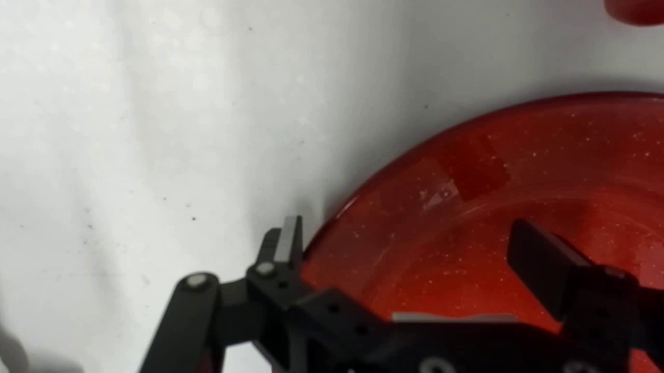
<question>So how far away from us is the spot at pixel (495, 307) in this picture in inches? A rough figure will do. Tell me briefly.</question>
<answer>Roughly 7in.</answer>
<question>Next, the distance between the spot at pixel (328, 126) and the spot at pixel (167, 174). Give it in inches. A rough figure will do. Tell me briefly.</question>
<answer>Approximately 3in.</answer>
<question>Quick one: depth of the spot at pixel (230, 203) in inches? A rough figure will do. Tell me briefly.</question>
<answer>7in.</answer>
